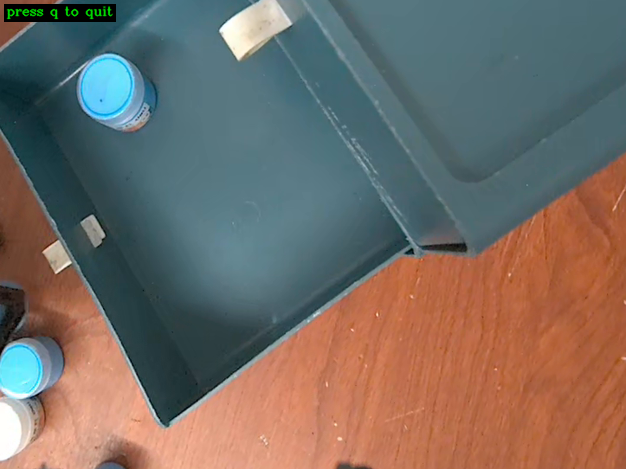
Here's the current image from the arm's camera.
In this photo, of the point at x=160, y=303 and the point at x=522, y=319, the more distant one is the point at x=522, y=319.
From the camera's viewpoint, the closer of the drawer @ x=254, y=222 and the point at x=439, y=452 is the drawer @ x=254, y=222.
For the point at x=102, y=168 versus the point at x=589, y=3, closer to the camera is the point at x=589, y=3.
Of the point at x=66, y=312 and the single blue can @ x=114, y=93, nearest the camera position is the single blue can @ x=114, y=93.
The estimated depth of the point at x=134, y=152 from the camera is 332 mm.
